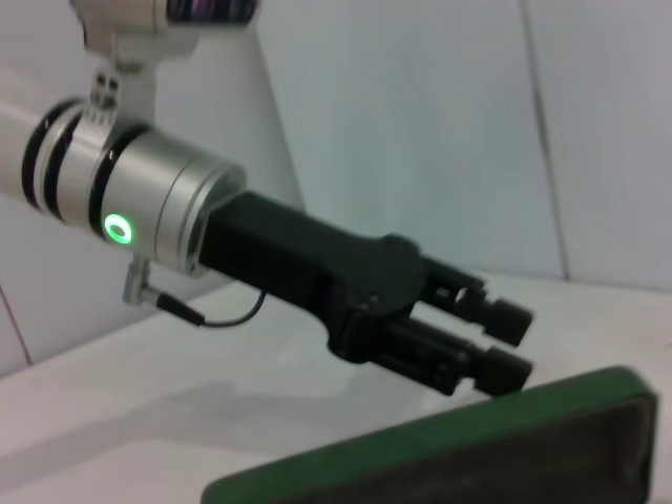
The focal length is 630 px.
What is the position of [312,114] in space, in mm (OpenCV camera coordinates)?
(-35, -159, 731)

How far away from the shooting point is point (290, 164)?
0.831 meters

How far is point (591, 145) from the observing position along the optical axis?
0.466m

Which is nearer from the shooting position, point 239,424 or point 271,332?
point 239,424

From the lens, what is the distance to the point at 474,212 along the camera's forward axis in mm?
585

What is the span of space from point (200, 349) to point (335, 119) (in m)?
0.287

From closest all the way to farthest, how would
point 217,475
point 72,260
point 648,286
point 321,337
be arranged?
point 217,475 → point 648,286 → point 321,337 → point 72,260

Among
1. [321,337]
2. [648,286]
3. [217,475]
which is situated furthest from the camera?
[321,337]

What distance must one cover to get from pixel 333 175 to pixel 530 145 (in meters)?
0.287

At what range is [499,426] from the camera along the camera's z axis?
203 mm

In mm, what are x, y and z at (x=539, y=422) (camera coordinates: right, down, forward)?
(63, 54, 204)

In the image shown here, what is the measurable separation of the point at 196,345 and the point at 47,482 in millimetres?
207

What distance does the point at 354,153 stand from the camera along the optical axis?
695 millimetres

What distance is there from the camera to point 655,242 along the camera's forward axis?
1.499 ft

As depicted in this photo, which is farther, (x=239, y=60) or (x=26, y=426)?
(x=239, y=60)

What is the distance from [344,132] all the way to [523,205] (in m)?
0.237

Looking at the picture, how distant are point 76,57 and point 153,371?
337 millimetres

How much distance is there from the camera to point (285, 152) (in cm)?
82.4

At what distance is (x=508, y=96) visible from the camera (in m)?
0.505

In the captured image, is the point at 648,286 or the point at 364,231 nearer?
the point at 648,286

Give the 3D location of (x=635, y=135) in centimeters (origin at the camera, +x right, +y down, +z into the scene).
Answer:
(20.0, -8.0, 43.8)

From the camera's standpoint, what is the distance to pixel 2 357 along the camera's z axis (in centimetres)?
64.5

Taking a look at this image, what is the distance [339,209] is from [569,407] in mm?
571
